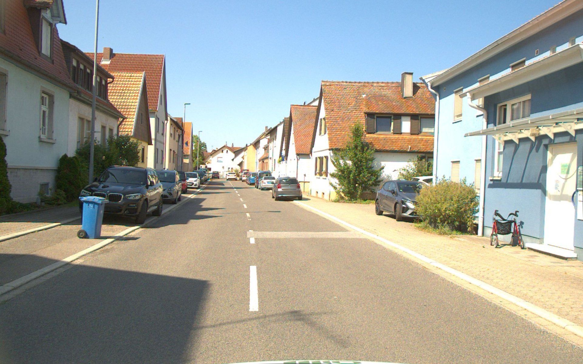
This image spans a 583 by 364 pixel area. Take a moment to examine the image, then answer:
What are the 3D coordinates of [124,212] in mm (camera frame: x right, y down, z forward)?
(-5048, 936, 14438)

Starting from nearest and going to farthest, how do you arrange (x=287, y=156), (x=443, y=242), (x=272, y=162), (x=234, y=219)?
(x=443, y=242)
(x=234, y=219)
(x=287, y=156)
(x=272, y=162)

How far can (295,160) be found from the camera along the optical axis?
46887 millimetres

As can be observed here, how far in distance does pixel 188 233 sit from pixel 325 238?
3.73 meters

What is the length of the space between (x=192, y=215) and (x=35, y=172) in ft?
19.0

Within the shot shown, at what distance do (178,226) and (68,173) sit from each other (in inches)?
285

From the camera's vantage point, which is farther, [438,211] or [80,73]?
[80,73]

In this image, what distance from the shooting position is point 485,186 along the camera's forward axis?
13639 millimetres

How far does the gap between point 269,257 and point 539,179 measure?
6300mm

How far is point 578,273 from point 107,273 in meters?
7.73

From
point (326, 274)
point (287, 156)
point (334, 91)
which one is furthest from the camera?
point (287, 156)

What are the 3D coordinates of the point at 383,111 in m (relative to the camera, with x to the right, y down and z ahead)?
(5.55, -4.08, 31.04)

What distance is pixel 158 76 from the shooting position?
4631 cm

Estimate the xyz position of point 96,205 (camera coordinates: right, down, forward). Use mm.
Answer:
(-4621, 594, 11358)

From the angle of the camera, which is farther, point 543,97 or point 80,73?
point 80,73

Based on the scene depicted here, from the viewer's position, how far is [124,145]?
2737cm

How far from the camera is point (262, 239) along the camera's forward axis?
1255 cm

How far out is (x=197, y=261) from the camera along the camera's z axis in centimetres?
912

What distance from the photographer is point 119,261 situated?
29.6 ft

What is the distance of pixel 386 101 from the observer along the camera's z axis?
3217cm

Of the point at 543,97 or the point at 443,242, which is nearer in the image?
the point at 543,97

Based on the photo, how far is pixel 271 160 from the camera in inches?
2835

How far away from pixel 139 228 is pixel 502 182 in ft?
33.4
